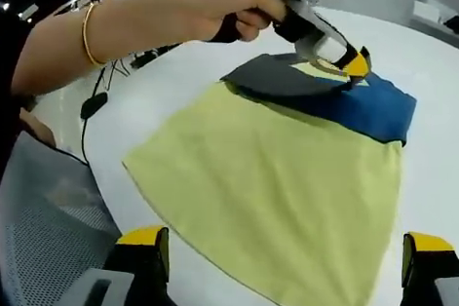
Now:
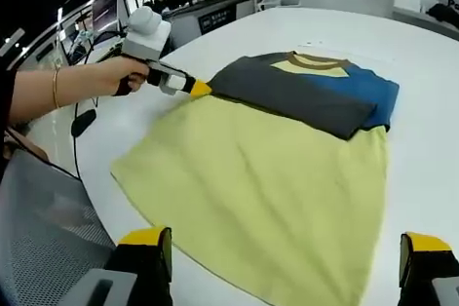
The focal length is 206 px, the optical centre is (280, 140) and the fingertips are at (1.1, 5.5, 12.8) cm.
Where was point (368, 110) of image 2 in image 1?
[386, 122]
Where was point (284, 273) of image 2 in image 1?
[294, 275]
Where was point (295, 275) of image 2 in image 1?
[306, 278]
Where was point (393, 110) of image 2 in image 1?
[409, 125]
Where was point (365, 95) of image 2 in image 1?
[384, 106]
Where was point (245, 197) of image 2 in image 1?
[260, 197]
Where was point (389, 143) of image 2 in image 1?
[404, 159]
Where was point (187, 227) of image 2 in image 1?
[198, 222]
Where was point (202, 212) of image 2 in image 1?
[215, 210]
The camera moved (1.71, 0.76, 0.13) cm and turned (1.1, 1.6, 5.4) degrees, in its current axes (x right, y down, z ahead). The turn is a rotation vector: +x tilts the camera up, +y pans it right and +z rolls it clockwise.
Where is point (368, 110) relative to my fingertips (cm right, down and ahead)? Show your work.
In image 1: (386, 122)
Lens distortion: too large to triangulate
Depth ≈ 27.9 cm
Right of the camera ≈ 12.9 cm
Down from the camera ≈ -4.3 cm
Offset = (right, down, depth) - fingertips = (12.9, -4.3, 27.9) - (1.1, 5.5, 12.8) = (11.8, -9.8, 15.1) cm
Is that point where the fingertips would close? no
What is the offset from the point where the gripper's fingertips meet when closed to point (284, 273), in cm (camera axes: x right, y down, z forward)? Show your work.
In image 1: (294, 275)
Lens distortion: too large to triangulate
Depth ≈ 15.0 cm
Right of the camera ≈ 0.3 cm
Down from the camera ≈ 11.4 cm
Offset = (right, down, depth) - fingertips = (0.3, 11.4, 15.0) - (1.1, 5.5, 12.8) = (-0.8, 5.9, 2.2) cm
Is that point where the fingertips would close? no
